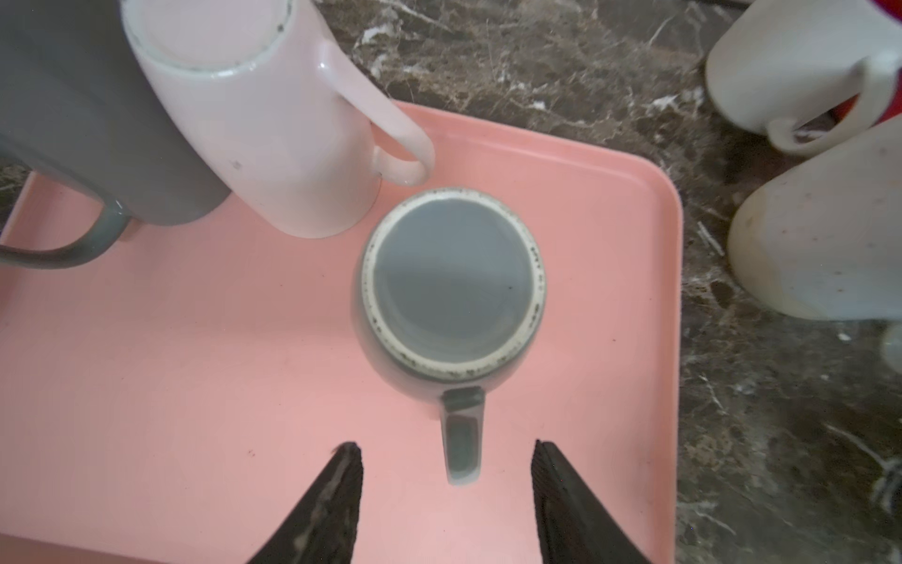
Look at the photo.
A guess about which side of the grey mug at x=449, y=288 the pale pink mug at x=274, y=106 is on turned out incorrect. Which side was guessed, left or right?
right

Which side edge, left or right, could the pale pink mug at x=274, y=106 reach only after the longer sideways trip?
right

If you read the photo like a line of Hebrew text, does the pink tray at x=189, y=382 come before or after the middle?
after

